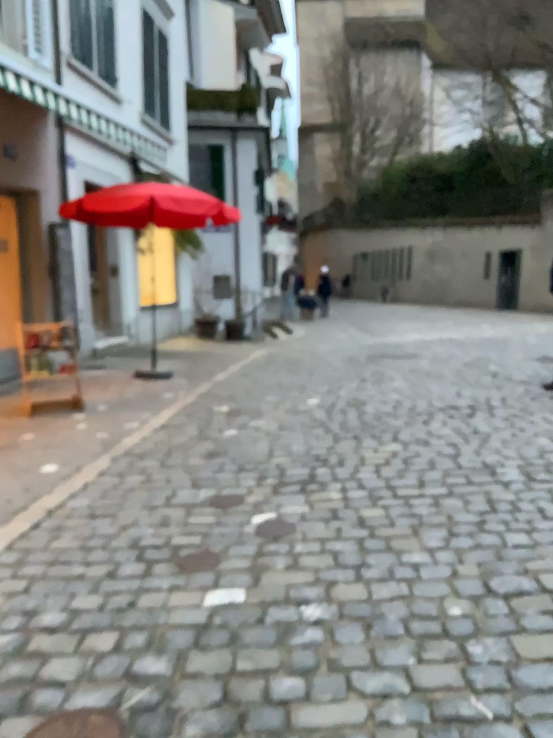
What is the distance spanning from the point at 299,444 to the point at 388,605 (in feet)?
7.11

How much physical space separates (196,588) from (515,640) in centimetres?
119

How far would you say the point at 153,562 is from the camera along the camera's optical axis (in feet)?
8.97

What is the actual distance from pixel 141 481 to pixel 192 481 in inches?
12.3

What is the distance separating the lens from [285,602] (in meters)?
2.35

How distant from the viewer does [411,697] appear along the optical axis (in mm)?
1796

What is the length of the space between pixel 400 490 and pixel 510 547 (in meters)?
0.83

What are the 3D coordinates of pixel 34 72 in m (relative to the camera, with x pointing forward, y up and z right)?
(4.65, 2.15, -1.80)

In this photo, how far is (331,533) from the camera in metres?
2.95

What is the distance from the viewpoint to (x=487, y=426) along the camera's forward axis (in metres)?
4.57

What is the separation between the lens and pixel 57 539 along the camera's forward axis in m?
3.00

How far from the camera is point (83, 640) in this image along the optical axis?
2.17 metres

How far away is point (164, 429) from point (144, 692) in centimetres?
302

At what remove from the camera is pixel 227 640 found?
213 cm

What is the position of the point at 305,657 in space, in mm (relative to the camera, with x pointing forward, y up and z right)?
(2010, -954, 97)

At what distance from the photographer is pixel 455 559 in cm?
261

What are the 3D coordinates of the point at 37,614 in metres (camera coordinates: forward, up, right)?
(2.35, -0.95, -0.90)
